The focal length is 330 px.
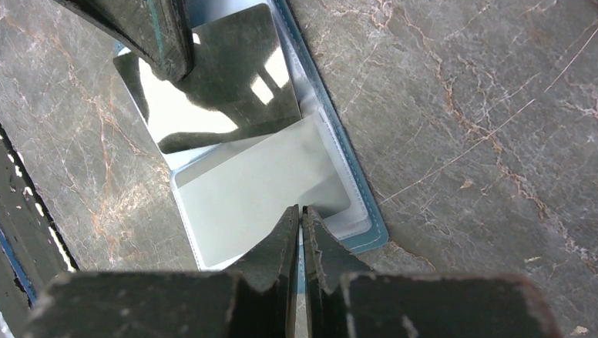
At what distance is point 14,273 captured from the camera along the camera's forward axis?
0.272 m

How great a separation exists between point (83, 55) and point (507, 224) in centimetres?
25.2

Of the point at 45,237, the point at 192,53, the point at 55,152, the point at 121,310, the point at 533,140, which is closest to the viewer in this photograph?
the point at 121,310

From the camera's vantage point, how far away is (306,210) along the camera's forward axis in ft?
0.465

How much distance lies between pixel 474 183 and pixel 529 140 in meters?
0.026

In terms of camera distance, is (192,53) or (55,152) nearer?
(192,53)

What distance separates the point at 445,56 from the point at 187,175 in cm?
13.6

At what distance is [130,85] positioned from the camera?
0.571 feet

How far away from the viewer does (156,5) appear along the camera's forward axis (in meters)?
0.137

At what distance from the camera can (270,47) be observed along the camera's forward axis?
0.483 feet

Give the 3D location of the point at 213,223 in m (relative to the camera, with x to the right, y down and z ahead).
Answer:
(-0.044, 0.028, 0.173)

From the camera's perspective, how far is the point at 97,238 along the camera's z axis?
0.764ft

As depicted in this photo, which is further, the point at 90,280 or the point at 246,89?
the point at 246,89

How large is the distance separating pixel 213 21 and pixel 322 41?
0.050 meters

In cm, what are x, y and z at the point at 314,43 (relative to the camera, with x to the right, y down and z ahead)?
(0.7, -5.7, 15.3)

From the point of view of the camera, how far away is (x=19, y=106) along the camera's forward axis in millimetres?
243

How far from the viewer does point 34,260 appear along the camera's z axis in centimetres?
26.6

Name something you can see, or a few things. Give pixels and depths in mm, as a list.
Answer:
- card (217, 89): 158 mm
